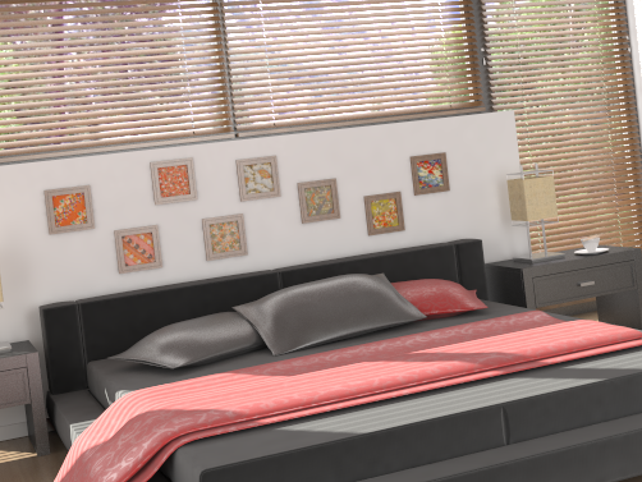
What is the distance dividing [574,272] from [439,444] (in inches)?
98.1

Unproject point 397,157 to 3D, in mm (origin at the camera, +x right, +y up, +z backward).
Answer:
(387, 422, -5729)

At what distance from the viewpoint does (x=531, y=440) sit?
3.40 meters

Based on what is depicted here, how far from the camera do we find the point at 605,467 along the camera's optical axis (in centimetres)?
333

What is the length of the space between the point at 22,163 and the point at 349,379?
7.84ft

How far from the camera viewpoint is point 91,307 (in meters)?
5.07

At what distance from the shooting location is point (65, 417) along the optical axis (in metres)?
4.56

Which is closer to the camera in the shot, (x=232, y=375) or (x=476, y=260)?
(x=232, y=375)

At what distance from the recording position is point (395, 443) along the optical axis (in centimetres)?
327

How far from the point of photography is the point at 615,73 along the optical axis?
21.5ft

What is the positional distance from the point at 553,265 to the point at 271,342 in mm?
1614

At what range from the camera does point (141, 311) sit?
514cm

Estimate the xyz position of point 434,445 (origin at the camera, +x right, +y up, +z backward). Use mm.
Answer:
(329, -589, -3313)

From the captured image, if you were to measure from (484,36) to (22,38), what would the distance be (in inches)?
96.9

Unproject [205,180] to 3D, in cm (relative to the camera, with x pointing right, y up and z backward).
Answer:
(-55, 29, -541)

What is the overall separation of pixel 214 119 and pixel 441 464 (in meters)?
2.84

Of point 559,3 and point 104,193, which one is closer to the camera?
point 104,193

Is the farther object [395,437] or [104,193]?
[104,193]

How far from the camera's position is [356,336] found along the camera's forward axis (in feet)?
15.9

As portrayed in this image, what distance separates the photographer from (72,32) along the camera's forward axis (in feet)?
18.1

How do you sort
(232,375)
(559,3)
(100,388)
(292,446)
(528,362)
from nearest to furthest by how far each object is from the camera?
(292,446) < (528,362) < (232,375) < (100,388) < (559,3)

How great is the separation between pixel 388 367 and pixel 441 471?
0.70m

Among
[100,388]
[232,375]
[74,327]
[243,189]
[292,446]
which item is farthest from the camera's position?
[243,189]
